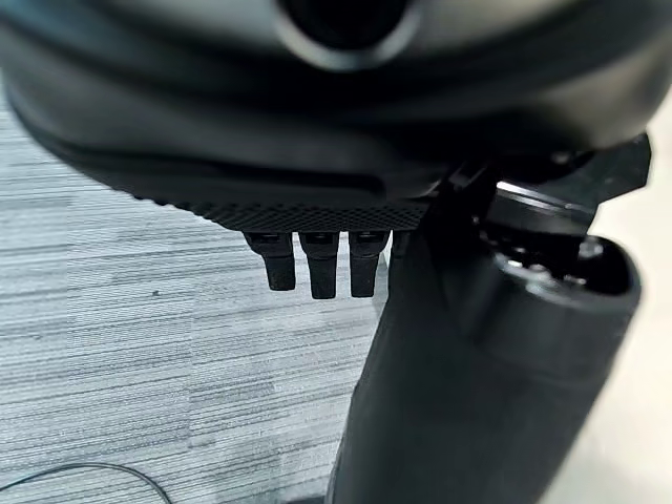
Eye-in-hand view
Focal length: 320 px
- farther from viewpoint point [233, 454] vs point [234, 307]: point [234, 307]
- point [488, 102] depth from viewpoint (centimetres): 4.8
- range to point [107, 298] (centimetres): 63.1
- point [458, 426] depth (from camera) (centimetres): 6.8
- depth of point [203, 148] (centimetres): 5.5
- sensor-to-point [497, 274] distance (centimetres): 5.6
